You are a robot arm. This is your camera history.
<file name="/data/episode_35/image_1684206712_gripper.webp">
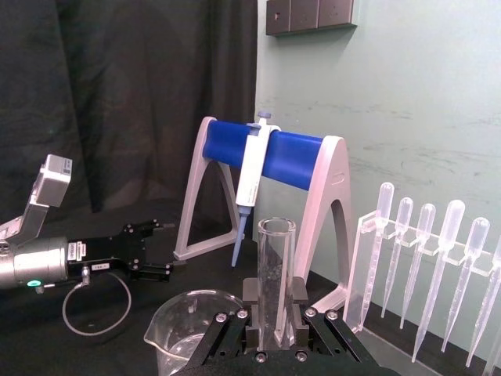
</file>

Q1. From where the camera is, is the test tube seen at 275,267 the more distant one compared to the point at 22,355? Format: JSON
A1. {"answer": false}

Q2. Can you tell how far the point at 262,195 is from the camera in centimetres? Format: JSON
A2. {"answer_cm": 109.9}

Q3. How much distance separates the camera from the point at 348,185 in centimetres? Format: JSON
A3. {"answer_cm": 41.3}

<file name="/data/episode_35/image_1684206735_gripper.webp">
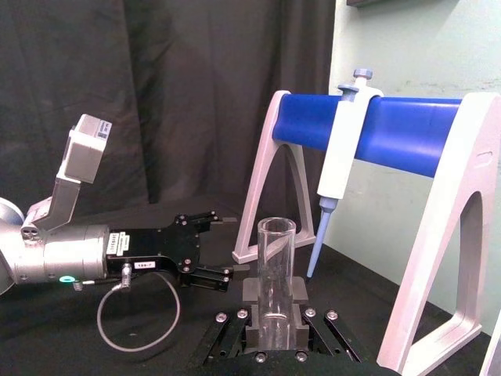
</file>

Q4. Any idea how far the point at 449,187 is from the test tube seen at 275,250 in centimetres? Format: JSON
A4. {"answer_cm": 18.9}

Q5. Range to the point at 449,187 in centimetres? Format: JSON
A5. {"answer_cm": 24.6}

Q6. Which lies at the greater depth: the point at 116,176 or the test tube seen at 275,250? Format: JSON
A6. {"answer": "point at 116,176"}

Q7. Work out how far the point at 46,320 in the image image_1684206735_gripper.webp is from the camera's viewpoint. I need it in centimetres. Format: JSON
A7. {"answer_cm": 38.6}

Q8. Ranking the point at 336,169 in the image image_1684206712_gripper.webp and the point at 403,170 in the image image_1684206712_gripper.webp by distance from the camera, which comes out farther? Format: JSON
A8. {"answer": "point at 403,170 in the image image_1684206712_gripper.webp"}

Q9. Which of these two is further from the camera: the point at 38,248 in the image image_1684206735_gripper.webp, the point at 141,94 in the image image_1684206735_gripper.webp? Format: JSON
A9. {"answer": "point at 141,94 in the image image_1684206735_gripper.webp"}

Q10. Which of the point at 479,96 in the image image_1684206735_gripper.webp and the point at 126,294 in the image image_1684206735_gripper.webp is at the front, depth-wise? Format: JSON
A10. {"answer": "point at 479,96 in the image image_1684206735_gripper.webp"}

